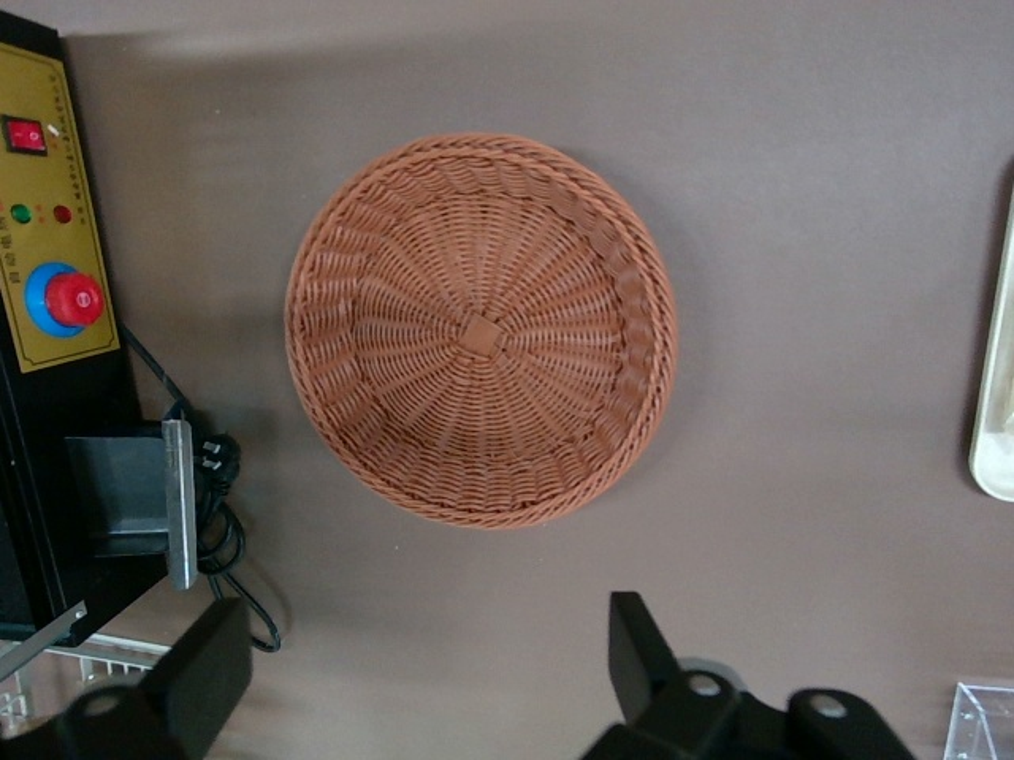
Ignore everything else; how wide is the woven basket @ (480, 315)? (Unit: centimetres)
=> It's about 29.1 centimetres across.
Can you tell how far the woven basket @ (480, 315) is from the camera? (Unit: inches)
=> The depth is 19.2 inches.
